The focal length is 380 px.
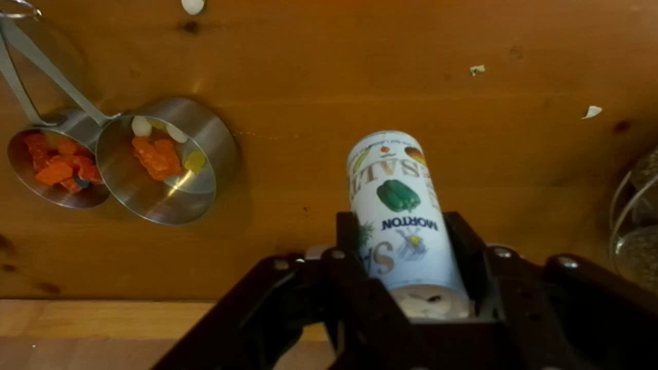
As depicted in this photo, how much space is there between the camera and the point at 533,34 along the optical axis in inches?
8.84

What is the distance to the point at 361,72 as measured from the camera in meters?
0.244

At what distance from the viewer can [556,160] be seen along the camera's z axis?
0.276 m

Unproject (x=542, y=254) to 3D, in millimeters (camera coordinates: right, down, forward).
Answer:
(187, 59, 333)

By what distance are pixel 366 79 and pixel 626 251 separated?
0.236 m

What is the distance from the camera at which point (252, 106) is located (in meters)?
0.262

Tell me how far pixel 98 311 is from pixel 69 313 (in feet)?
0.097

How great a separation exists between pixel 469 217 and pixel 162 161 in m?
0.244

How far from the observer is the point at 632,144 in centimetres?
26.5

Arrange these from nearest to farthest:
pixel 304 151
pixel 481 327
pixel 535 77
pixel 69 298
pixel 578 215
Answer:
1. pixel 481 327
2. pixel 535 77
3. pixel 304 151
4. pixel 578 215
5. pixel 69 298

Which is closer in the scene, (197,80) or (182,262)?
(197,80)

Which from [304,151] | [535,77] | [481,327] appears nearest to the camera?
[481,327]

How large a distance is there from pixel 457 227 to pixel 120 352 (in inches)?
13.72

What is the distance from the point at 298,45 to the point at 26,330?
15.31 inches

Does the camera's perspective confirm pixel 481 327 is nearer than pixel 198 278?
Yes

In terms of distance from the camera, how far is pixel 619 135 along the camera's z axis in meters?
0.262

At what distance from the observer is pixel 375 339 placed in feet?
0.261

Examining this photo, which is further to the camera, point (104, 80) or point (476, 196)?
point (476, 196)

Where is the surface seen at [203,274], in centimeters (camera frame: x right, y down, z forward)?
(-12.6, 8.6, 37.4)

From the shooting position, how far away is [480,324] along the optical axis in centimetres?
9.6

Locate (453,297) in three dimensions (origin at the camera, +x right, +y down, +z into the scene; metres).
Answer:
(0.043, 0.039, 0.133)

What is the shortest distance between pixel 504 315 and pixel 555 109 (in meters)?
0.213

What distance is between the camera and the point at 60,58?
0.247 m
